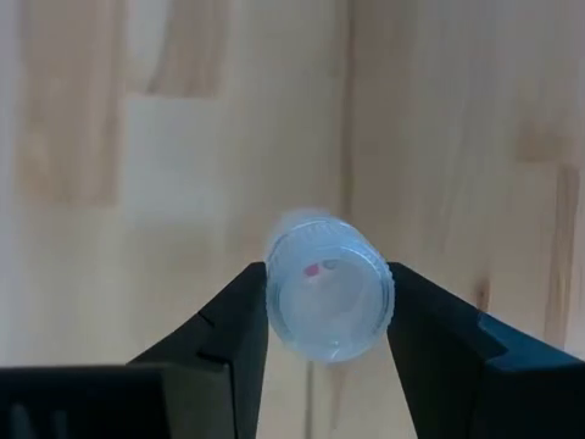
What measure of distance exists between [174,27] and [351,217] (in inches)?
4.43

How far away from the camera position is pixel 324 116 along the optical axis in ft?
0.586

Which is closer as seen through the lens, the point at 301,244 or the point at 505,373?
the point at 505,373

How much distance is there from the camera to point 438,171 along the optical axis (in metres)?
0.186

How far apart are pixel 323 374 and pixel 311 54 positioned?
0.146 meters

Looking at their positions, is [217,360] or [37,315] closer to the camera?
[217,360]

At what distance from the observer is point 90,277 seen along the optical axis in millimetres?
172

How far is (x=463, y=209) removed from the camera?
0.617 ft

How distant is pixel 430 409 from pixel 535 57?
0.598 ft

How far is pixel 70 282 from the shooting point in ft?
0.562

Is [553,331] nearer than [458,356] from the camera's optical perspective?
No

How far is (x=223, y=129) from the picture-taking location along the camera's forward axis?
0.174 m

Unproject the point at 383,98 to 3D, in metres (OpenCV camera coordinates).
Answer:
(0.041, -0.055, 0.181)

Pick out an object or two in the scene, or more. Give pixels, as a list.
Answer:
- clear-bluish medicine bottle (328, 306)

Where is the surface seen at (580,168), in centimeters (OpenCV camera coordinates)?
(14.2, -2.5, 19.3)

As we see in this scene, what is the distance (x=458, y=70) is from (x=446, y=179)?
5.1 cm

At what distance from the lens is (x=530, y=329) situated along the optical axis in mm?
195

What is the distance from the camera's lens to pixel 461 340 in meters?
0.065
